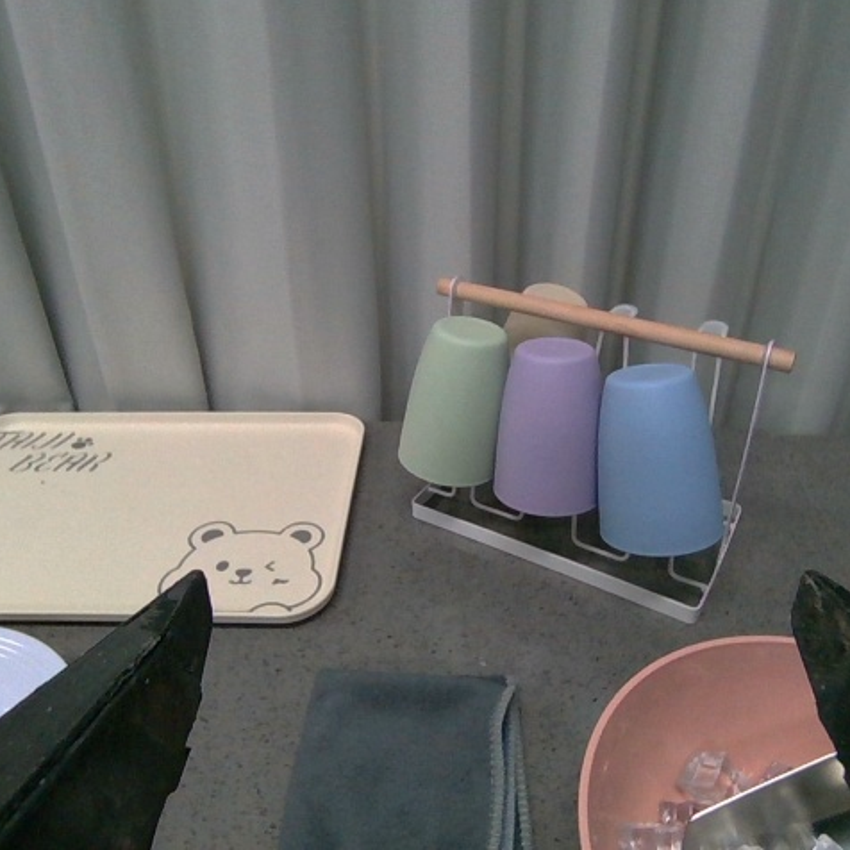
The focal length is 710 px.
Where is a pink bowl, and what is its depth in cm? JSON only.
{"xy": [715, 745], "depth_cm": 34.4}
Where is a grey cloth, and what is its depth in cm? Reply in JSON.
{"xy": [402, 759], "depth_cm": 37.8}
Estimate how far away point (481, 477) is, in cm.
51.7
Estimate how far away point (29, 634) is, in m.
0.475
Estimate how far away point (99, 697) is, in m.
0.073
